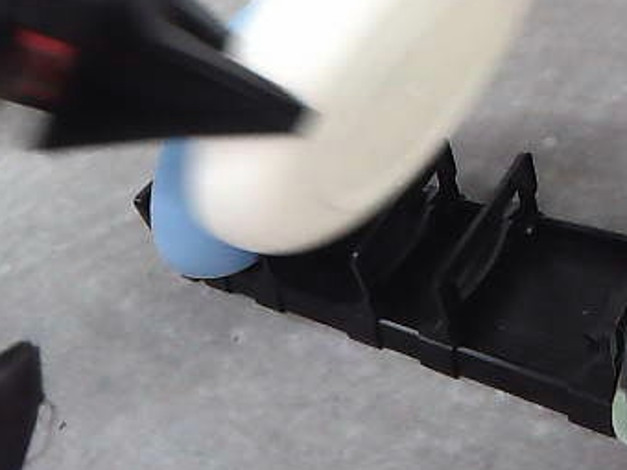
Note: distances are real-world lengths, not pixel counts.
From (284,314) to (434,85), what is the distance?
10.07 inches

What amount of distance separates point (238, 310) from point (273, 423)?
0.097 meters

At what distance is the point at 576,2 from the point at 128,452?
488mm

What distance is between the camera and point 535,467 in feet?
1.385

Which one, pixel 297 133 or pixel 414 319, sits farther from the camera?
pixel 414 319

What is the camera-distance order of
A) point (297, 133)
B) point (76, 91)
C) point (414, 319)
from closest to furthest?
1. point (76, 91)
2. point (297, 133)
3. point (414, 319)

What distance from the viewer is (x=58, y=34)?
23.5 cm

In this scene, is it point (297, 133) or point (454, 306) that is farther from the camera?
point (454, 306)

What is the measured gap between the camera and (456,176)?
1.914ft

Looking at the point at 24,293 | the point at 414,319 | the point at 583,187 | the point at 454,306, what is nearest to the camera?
the point at 454,306

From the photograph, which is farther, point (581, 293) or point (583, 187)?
point (583, 187)

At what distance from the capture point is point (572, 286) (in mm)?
480

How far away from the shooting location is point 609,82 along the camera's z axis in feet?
1.956

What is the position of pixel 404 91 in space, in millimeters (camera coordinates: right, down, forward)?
(35, -55, 314)

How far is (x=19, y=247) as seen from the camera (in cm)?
70.4

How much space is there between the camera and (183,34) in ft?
0.846

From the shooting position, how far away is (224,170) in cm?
29.9

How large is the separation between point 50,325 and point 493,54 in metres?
0.407

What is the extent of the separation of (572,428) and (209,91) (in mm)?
275

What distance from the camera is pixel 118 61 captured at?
0.246m

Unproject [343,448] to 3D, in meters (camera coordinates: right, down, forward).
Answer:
(0.017, 0.116, 0.465)

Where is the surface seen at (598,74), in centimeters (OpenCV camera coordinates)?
(21.1, -11.8, 60.5)

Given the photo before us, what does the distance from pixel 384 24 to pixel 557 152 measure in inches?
12.76
